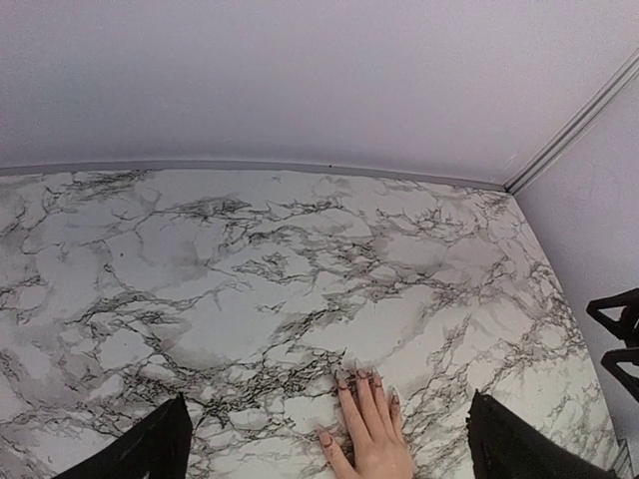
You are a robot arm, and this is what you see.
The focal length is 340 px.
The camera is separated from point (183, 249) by 37.3cm.
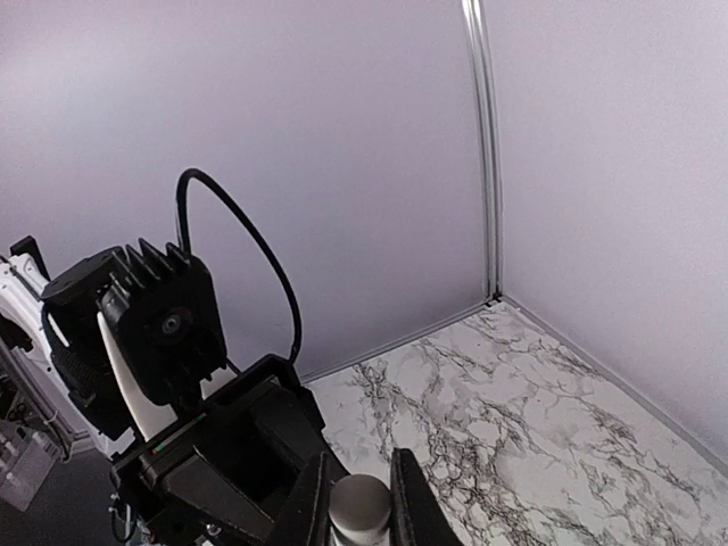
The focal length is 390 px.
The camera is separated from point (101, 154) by 50.3cm.
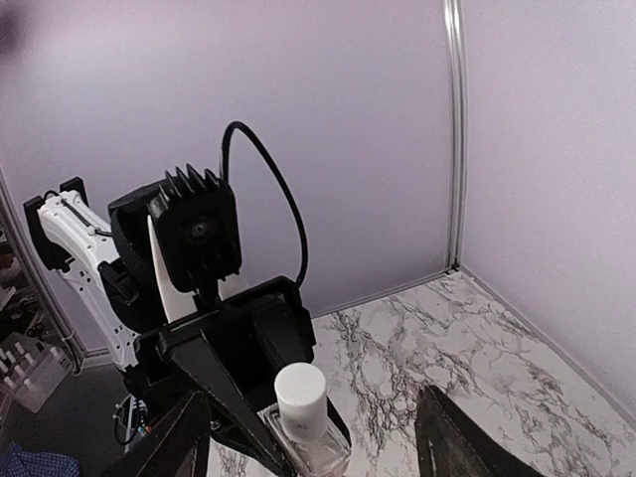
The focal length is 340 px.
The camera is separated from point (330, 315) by 77.3cm.
